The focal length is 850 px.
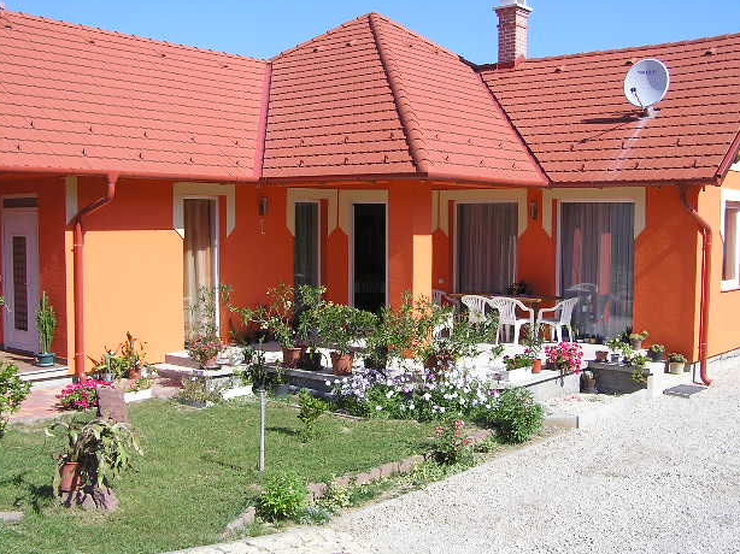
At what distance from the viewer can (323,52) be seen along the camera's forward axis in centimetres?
1565

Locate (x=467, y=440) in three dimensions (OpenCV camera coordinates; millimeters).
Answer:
(1007, 1695, 8803)

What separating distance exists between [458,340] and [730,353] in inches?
236

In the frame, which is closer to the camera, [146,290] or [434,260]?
[146,290]

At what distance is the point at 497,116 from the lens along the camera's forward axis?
15.1 metres

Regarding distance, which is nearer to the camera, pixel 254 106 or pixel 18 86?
pixel 18 86

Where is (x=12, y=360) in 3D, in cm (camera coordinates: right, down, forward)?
(-507, 119, 1204)

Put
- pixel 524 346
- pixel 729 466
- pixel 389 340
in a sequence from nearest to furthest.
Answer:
pixel 729 466, pixel 389 340, pixel 524 346

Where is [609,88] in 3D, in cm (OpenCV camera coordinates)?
(422, -333, 1493)

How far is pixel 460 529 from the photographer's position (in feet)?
22.4

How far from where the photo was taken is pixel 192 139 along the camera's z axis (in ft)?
42.9

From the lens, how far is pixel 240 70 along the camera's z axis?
51.6 ft

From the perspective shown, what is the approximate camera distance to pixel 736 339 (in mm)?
14105

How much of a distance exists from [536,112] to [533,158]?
54.9 inches

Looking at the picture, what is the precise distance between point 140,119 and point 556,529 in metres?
8.91

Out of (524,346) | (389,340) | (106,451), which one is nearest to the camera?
(106,451)

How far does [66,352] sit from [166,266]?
194 cm

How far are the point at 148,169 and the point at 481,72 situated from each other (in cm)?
772

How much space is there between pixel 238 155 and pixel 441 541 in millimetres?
8307

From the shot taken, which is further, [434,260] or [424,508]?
[434,260]

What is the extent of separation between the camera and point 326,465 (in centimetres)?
820

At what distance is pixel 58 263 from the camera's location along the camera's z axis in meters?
11.6

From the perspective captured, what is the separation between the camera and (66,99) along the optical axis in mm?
12206
